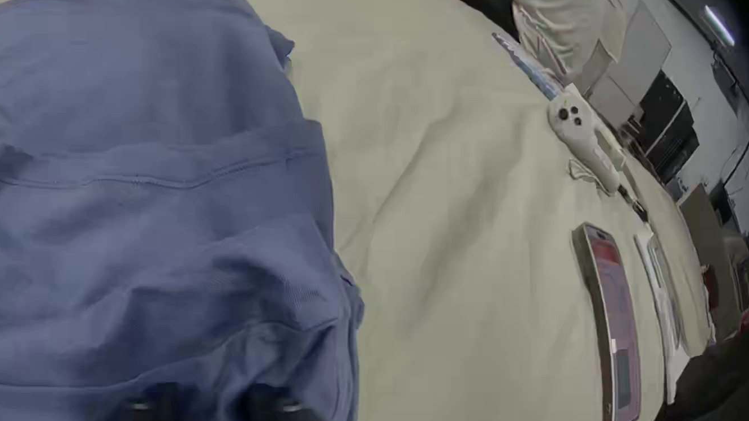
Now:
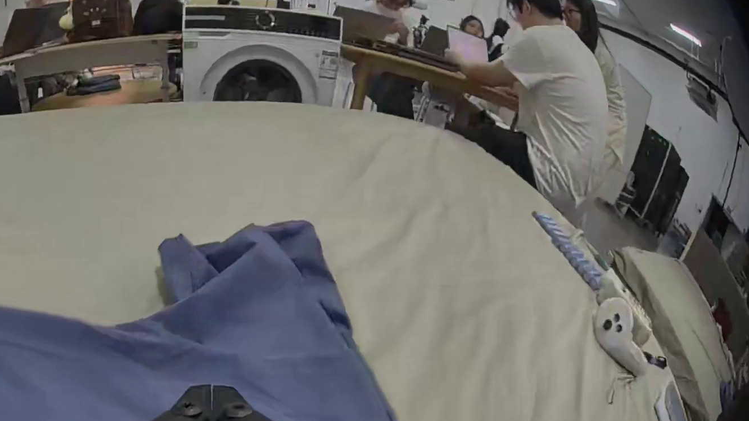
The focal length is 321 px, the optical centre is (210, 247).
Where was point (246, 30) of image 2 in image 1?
out of view
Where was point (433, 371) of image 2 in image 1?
[310, 50]
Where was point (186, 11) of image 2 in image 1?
out of view
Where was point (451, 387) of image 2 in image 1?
[331, 62]
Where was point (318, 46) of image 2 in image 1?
out of view
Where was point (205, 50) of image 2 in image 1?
out of view
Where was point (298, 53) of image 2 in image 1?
out of view
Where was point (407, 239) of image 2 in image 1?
out of view
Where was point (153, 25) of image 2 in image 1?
out of view
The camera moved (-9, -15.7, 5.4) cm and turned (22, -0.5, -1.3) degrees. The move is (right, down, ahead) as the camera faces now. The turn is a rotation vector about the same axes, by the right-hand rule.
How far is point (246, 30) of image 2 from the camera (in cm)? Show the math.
Match in image 1: out of view, so can't triangulate
Estimated depth ≈ 96.3 cm
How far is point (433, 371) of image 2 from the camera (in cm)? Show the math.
Match in image 1: (310, 50)
Lens distortion: too large to triangulate
Estimated depth ≈ 20.0 cm
